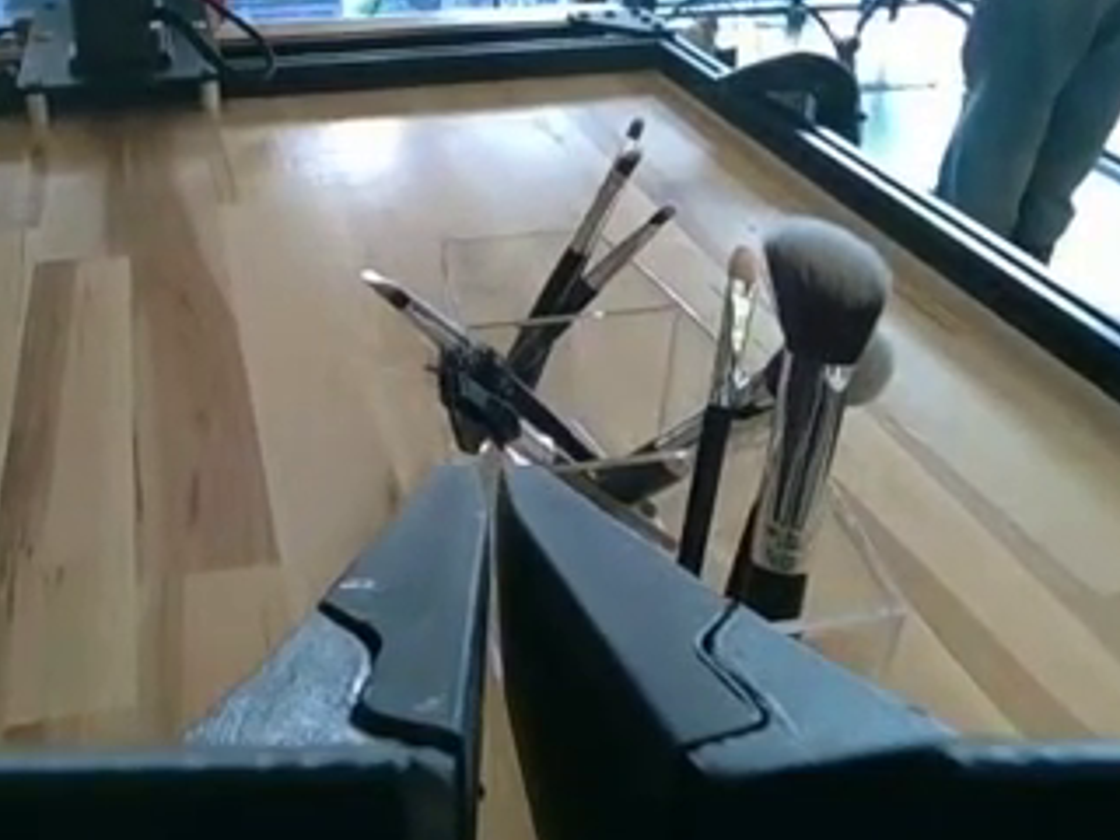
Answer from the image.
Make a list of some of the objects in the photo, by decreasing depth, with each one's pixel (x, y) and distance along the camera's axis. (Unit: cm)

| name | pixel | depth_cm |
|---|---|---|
| clear acrylic organizer | [638, 362] | 45.4 |
| black makeup brush | [663, 463] | 29.5 |
| black makeup brush | [470, 365] | 23.4 |
| black makeup brush | [827, 288] | 22.1 |

